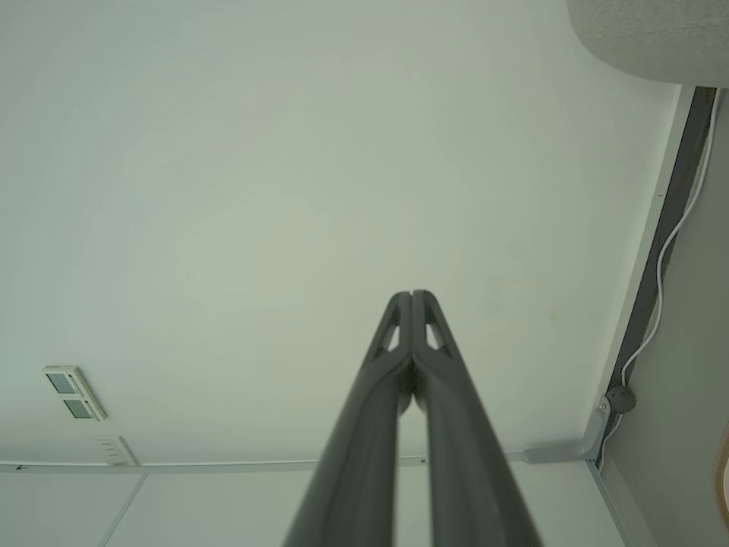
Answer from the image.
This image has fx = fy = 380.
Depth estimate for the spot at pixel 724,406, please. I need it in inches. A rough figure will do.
19 inches.

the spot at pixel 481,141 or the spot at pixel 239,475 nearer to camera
The spot at pixel 481,141.

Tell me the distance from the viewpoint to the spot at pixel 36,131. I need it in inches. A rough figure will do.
23 inches.

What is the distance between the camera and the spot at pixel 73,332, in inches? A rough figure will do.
31 inches.

